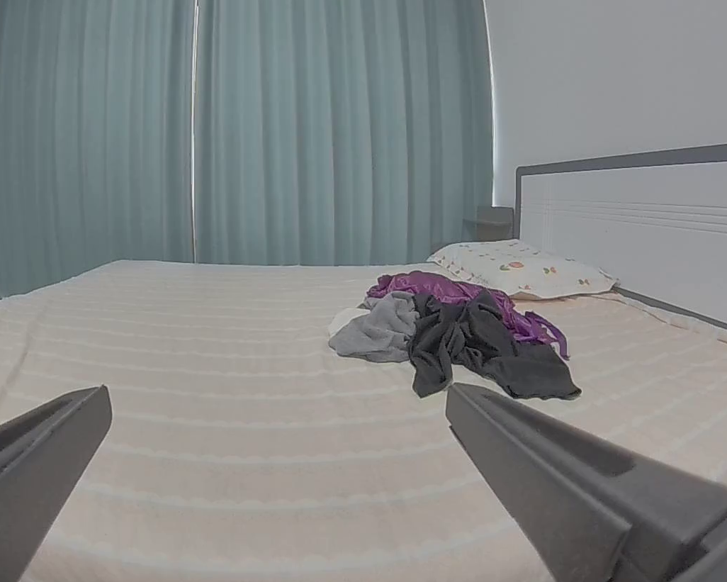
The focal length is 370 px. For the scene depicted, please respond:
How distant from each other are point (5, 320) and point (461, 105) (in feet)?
7.33

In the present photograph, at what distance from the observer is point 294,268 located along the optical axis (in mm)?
1608

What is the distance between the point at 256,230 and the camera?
1.89 meters

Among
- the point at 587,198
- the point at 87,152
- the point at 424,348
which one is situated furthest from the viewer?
the point at 87,152

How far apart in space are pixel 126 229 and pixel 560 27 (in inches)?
93.89

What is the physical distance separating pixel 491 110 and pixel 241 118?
1410 mm

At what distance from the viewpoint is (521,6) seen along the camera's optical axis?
1.43 meters

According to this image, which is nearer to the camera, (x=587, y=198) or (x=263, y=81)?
(x=587, y=198)

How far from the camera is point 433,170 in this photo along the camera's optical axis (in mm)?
1973

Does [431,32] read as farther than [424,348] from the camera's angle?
Yes

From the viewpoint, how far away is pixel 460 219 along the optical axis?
2.08 meters

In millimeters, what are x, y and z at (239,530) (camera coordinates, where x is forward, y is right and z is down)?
(336, -112, 250)

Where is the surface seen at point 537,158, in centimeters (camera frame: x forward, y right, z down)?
(158.3, 82.1, -56.8)

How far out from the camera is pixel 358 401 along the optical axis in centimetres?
59.9

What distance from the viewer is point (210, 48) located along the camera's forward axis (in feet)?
5.20

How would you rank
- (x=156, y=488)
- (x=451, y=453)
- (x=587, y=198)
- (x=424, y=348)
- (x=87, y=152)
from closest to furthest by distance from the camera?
(x=156, y=488) < (x=451, y=453) < (x=424, y=348) < (x=587, y=198) < (x=87, y=152)

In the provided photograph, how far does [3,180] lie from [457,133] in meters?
2.86

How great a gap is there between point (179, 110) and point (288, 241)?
3.117ft

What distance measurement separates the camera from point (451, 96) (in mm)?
1878

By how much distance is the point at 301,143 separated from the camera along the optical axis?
180.8cm

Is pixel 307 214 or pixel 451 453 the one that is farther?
pixel 307 214

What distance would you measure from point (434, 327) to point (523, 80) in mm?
1508

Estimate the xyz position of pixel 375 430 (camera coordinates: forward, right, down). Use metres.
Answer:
(0.531, 0.021, 0.200)
